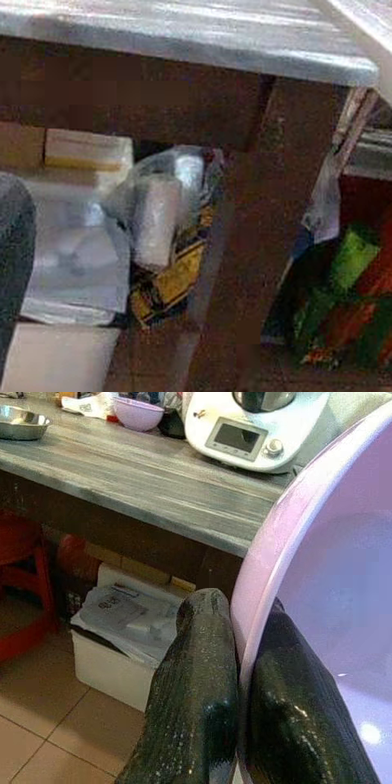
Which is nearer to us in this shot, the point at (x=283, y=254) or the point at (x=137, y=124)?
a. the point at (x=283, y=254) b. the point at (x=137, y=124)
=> b.
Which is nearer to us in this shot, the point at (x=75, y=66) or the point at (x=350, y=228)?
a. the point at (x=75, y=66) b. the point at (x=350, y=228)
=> a.
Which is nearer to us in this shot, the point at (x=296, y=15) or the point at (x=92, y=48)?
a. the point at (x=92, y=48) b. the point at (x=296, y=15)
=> a.
